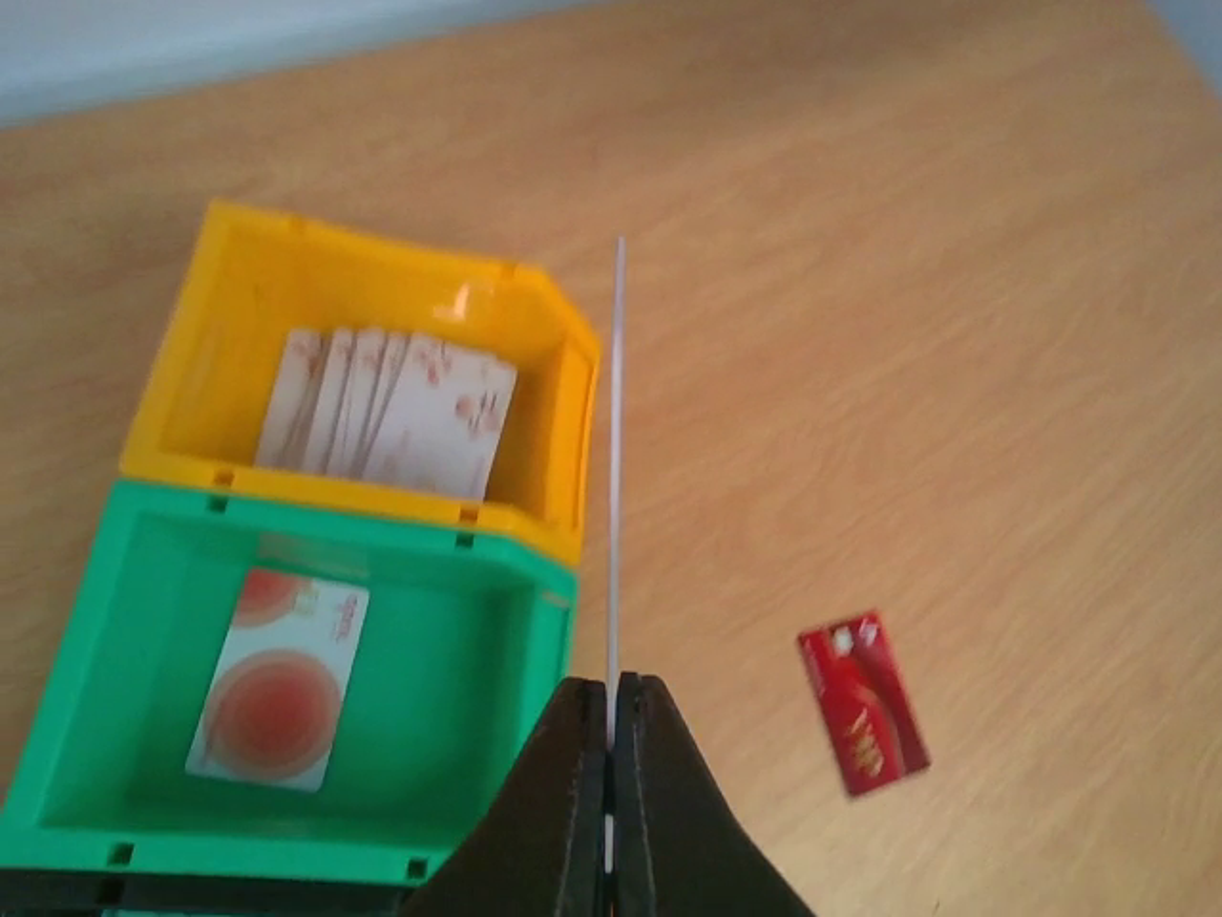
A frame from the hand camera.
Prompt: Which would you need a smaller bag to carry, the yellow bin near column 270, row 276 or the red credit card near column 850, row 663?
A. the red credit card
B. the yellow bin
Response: A. the red credit card

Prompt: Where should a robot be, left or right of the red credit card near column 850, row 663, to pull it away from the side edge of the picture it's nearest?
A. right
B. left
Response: B. left

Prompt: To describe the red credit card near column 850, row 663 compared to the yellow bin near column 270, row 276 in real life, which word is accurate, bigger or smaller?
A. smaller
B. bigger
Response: A. smaller

